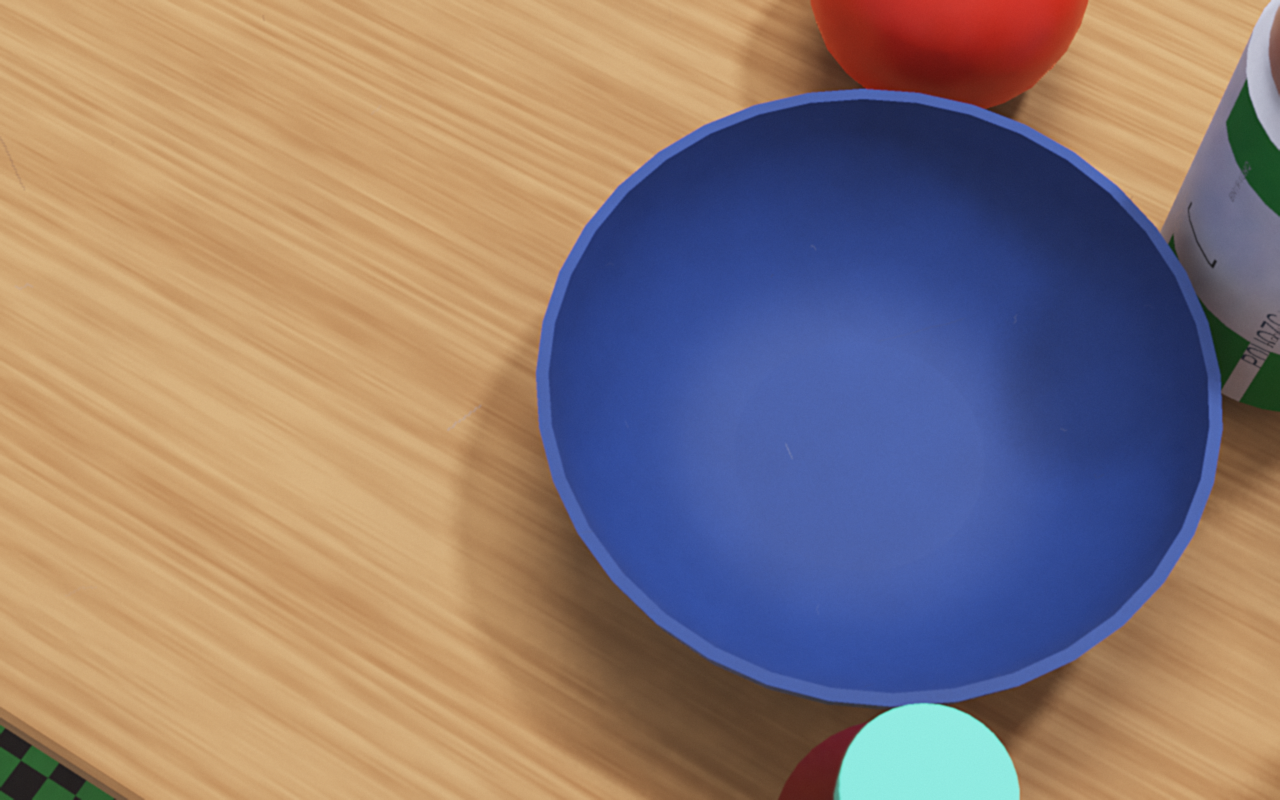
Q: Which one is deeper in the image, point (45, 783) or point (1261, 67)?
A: point (45, 783)
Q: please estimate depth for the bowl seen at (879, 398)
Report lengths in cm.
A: ~50.3 cm
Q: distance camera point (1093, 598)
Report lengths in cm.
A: ~45.2 cm
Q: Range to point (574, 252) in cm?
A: ~46.9 cm
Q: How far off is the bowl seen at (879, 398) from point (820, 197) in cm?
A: ~5.5 cm
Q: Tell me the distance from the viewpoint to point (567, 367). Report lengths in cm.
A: ~46.9 cm
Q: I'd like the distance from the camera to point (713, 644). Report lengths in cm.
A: ~44.2 cm
